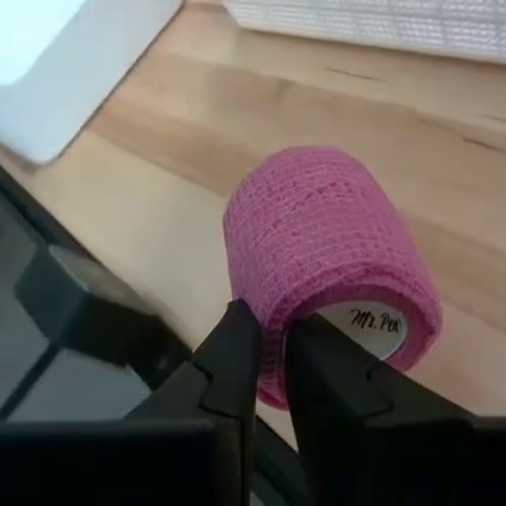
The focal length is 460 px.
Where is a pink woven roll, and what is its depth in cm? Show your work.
Position in the image: (319, 248)
Edges: (234, 295), (409, 239)
Size in the image = √((409 - 234)² + (295 - 239)²) = 184 px
Real size ≈ 4.1 cm
Depth = focal length · real size / size in the image = 460 · 4.1 / 184 = 10.2 cm
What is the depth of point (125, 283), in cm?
23.2
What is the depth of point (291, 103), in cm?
23.9
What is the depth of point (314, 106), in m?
0.230
